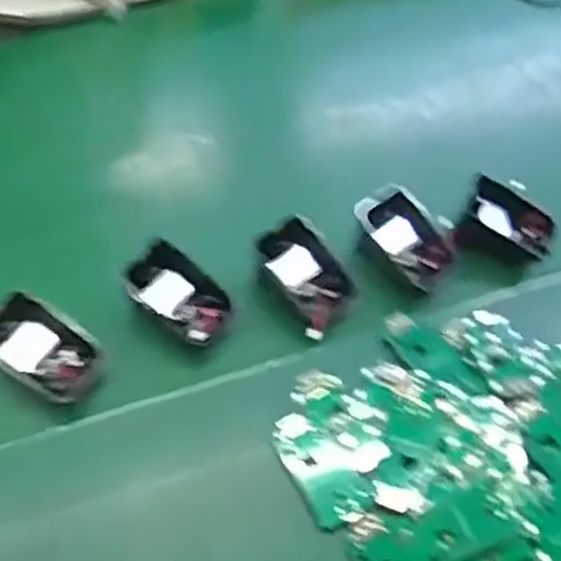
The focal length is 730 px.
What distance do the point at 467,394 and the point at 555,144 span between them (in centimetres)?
80.1

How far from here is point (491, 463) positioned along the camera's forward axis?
40.7 cm

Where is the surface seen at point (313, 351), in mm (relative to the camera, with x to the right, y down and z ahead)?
(21, 46, 476)

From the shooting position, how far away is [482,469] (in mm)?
406

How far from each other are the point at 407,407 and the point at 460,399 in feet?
0.104

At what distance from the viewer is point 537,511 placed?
0.392 metres

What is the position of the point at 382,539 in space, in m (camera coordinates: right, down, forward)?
(0.054, 0.137, 0.390)

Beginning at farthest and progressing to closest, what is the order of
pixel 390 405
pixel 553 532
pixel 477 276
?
1. pixel 477 276
2. pixel 390 405
3. pixel 553 532

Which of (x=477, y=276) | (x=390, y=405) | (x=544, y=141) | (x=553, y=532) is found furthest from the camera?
(x=544, y=141)

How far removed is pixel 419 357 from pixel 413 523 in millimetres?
106

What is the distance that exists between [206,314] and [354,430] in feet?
0.382

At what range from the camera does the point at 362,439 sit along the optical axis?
42.2 centimetres

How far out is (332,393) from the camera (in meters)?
0.439

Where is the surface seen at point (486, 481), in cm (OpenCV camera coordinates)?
(11.1, 10.9, 40.1)

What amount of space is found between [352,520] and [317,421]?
2.34 inches

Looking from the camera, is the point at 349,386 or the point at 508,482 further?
the point at 349,386

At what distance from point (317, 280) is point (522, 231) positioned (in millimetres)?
161

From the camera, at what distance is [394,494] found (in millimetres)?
404

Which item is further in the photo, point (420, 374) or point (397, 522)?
point (420, 374)

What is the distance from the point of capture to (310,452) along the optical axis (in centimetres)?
41.5

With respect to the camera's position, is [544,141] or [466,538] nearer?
[466,538]

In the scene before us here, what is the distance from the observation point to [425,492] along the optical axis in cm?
40.3

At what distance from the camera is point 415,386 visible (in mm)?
442
